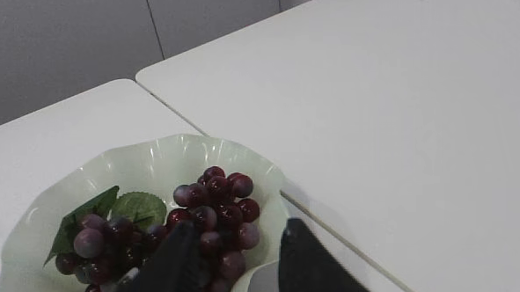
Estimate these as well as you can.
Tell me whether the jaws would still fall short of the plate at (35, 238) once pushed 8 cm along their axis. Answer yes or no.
yes
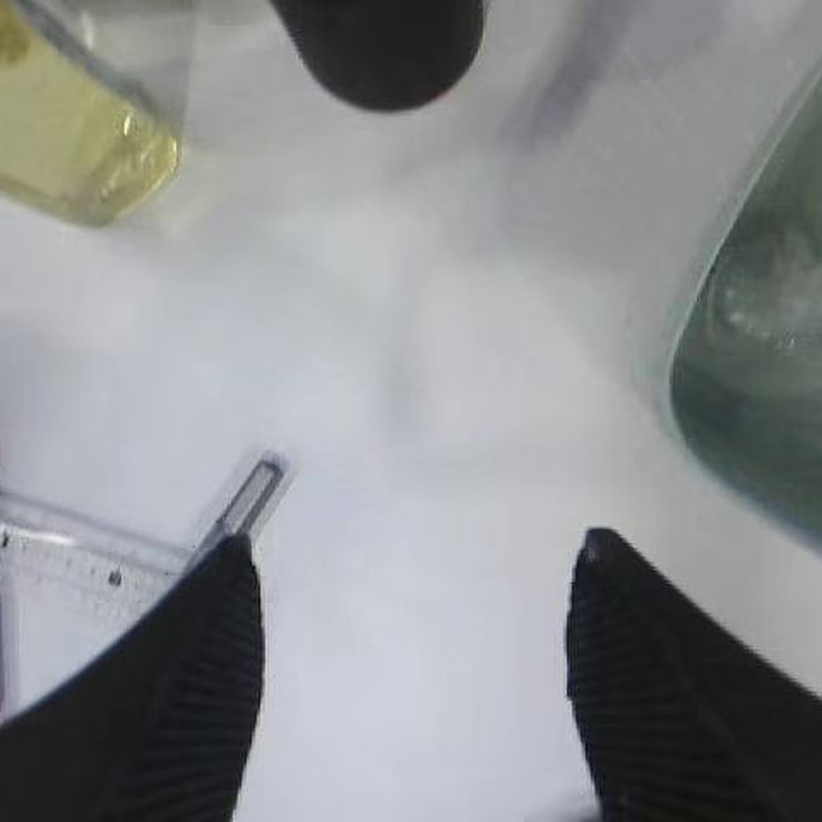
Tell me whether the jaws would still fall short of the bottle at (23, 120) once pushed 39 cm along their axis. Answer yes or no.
no
